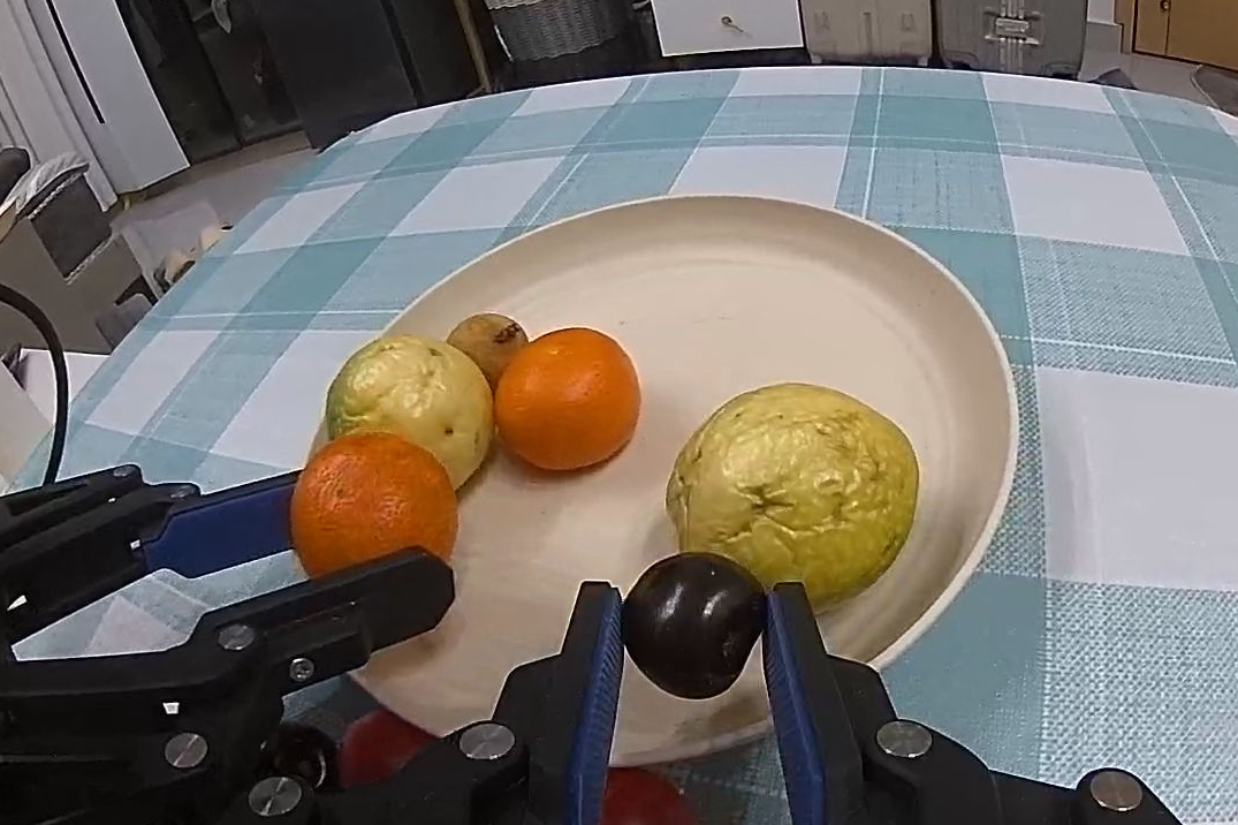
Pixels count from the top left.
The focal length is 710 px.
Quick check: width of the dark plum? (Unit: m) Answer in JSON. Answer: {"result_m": 0.023}
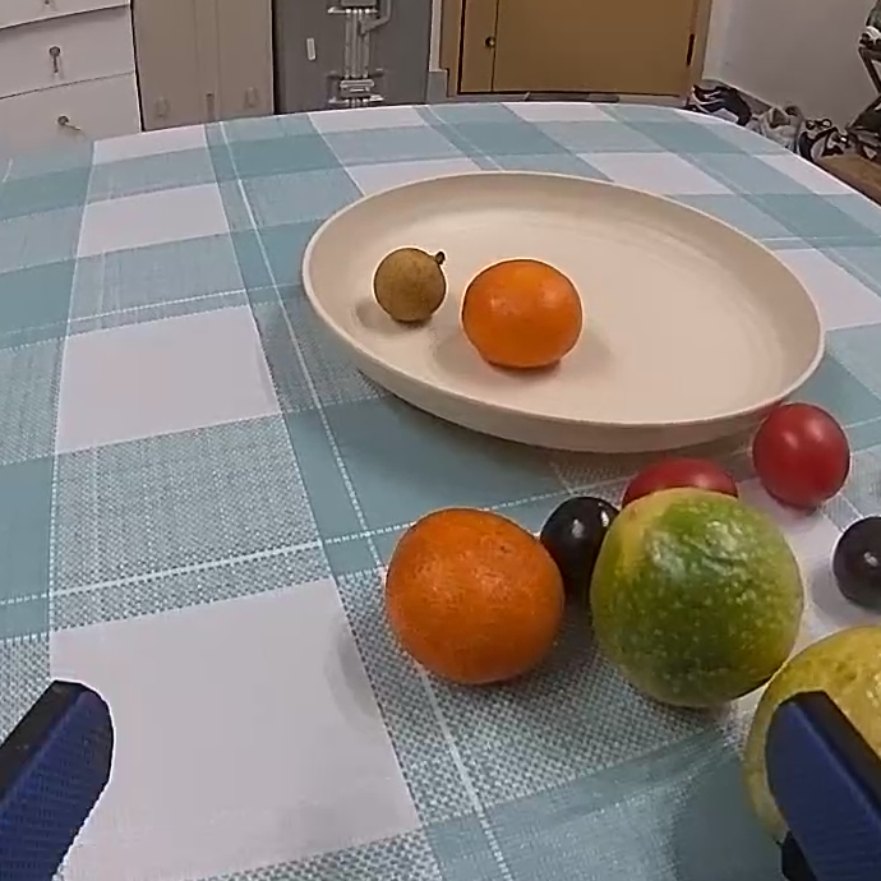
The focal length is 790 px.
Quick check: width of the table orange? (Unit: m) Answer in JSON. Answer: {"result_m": 0.040}
